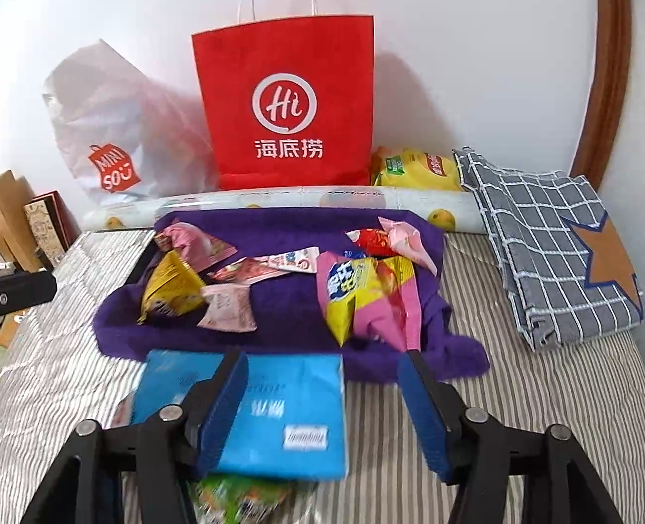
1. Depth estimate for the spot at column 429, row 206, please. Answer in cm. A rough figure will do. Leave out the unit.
38
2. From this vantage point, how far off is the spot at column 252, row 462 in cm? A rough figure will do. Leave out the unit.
15
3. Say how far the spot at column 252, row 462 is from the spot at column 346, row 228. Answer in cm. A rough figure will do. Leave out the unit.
29
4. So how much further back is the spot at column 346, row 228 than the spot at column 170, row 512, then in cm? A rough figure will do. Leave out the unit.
34
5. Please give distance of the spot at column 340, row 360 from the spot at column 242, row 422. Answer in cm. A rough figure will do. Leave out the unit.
8
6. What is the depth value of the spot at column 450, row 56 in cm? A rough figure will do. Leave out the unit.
38
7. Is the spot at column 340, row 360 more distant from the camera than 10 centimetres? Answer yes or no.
yes
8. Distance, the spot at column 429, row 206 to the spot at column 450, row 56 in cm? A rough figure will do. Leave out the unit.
27
